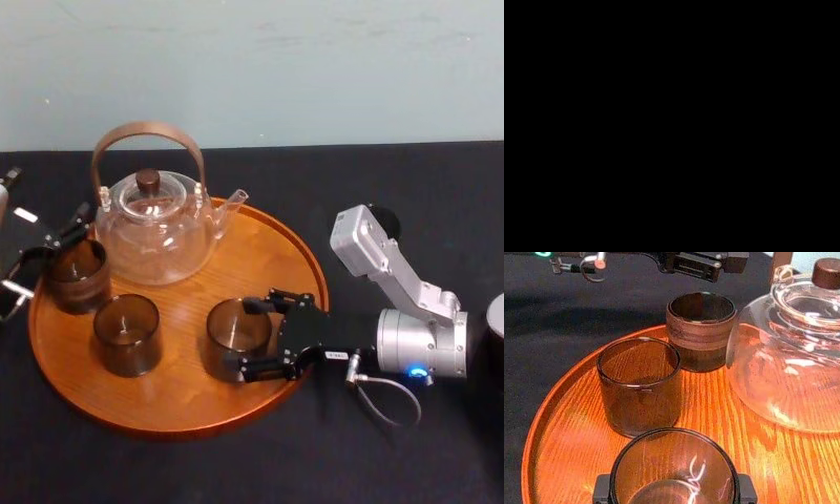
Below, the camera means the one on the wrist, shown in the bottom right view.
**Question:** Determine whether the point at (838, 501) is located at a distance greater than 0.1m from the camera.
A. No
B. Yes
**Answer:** B

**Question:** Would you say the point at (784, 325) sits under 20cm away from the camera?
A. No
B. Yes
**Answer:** A

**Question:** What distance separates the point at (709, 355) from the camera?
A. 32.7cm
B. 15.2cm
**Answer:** A

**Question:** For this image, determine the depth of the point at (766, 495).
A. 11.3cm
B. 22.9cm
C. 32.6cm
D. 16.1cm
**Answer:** B

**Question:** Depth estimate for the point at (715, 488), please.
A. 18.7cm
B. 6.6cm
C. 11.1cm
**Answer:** A

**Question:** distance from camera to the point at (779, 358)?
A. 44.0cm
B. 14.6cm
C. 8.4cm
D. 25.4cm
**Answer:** D

